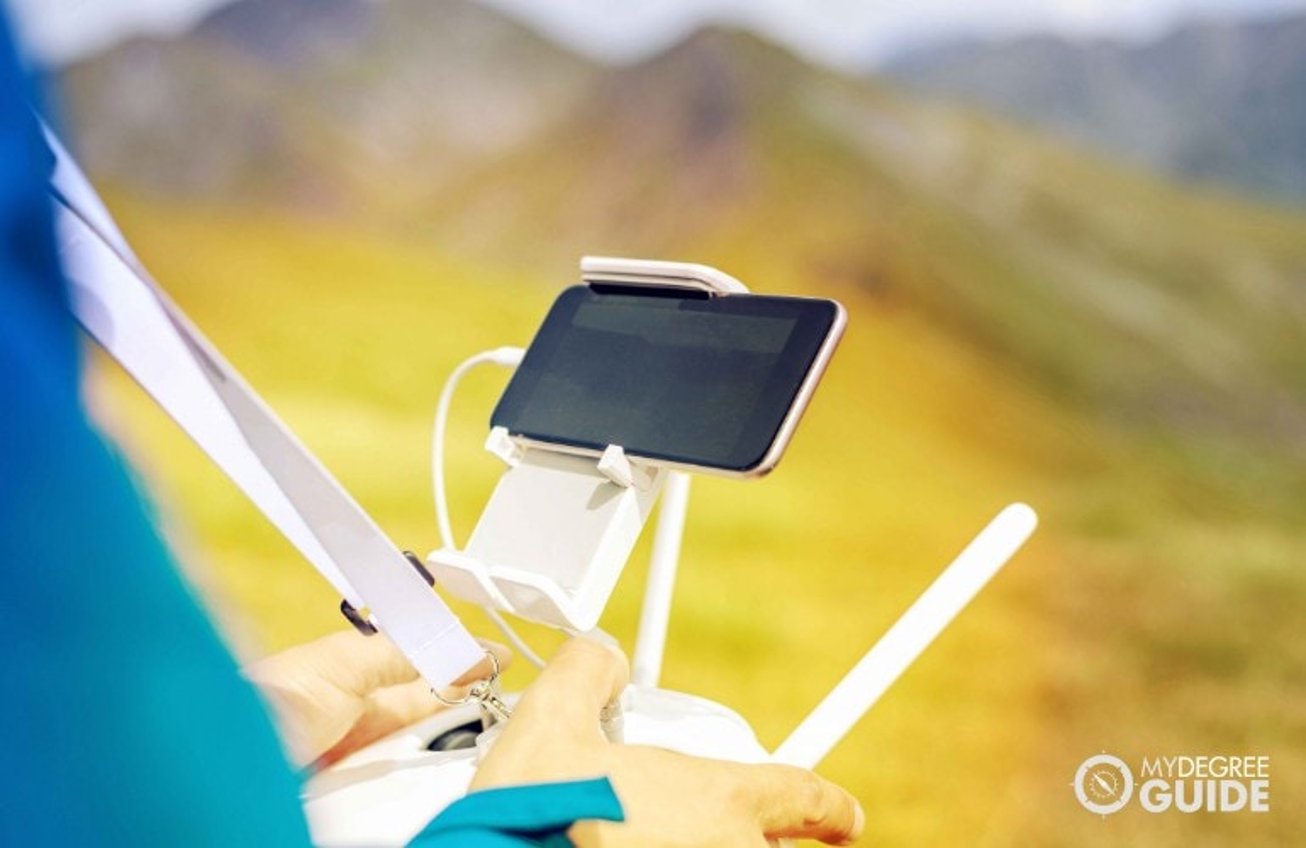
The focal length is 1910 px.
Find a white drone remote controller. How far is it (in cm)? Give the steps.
Pixel: (650, 718)
Edges: (309, 820), (1032, 530)
Apparent size = sqrt((1032 - 309)**2 + (820 - 530)**2) = 779 px
True size ~ 31.9 cm
Distance = focal length * true size / apparent size = 1910 * 31.9 / 779 = 78.2 cm
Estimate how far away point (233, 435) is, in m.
0.64
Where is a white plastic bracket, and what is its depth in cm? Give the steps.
Pixel: (658, 275)
Edges: (580, 267), (747, 287)
Apparent size = sqrt((747 - 580)**2 + (287 - 267)**2) = 168 px
True size ~ 7.1 cm
Distance = focal length * true size / apparent size = 1910 * 7.1 / 168 = 80.7 cm
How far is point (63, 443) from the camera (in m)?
0.51
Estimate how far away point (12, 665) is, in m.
0.50
